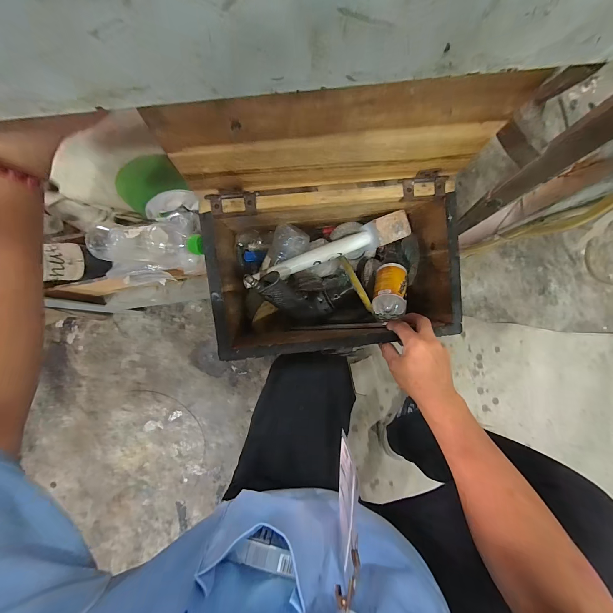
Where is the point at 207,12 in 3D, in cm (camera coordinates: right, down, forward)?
(-3.2, -9.7, 9.2)

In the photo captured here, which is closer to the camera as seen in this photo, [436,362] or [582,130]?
[436,362]

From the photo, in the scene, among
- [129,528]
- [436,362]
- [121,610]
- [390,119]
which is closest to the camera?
[121,610]

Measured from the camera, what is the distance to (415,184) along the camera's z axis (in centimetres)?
41.6

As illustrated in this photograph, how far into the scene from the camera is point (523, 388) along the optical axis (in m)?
0.750

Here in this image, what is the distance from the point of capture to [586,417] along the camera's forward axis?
0.755 m

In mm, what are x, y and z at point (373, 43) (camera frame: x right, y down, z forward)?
(26, -102, 109)

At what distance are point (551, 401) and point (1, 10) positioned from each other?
106.5 centimetres

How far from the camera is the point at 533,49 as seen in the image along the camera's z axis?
0.119 meters

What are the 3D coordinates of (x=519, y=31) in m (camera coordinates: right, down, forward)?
(0.084, -0.108, 0.111)

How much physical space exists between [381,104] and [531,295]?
0.768m

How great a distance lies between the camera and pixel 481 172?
81.5 cm

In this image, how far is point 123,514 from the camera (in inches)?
27.09

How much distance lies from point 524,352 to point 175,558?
894 millimetres

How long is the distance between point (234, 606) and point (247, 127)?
15.71 inches

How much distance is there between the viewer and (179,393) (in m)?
0.737

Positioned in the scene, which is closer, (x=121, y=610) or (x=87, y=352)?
(x=121, y=610)

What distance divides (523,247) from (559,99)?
1.491ft

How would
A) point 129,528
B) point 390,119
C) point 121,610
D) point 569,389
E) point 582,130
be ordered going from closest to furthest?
point 121,610
point 390,119
point 582,130
point 129,528
point 569,389

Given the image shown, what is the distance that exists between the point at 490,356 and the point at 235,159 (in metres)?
0.789

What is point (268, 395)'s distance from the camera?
48.9cm

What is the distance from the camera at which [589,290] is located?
779 mm

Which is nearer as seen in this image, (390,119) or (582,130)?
(390,119)
